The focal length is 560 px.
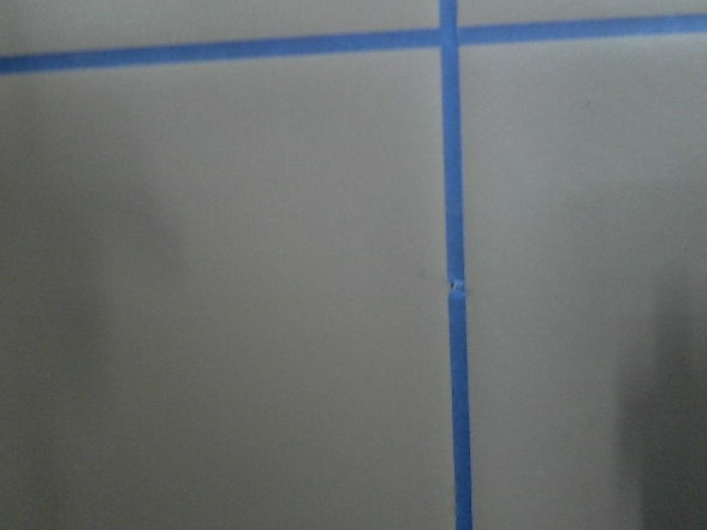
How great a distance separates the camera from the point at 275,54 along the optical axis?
307 millimetres

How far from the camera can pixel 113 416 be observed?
13.00 inches

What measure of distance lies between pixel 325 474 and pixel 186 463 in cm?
8.2

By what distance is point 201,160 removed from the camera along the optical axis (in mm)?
314

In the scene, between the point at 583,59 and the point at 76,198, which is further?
the point at 76,198

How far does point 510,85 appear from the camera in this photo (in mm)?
302

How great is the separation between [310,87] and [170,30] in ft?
0.272

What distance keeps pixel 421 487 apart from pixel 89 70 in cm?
30.2

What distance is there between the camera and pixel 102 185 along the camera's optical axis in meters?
0.318

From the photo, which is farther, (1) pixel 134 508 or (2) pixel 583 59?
(1) pixel 134 508

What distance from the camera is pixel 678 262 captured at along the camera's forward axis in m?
0.306

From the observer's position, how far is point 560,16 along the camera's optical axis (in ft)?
0.976

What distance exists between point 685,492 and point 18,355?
39.6cm

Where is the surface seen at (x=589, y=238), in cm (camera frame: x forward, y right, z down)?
(30.7, 13.1, -1.5)

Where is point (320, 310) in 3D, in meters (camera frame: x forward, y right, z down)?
(0.319, -0.019, 0.026)

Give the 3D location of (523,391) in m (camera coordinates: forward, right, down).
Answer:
(0.317, 0.097, 0.072)

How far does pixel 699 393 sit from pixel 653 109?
0.161m

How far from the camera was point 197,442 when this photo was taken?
329 mm

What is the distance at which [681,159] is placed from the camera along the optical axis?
0.301 m

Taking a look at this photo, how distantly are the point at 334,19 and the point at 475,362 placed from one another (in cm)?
20.5
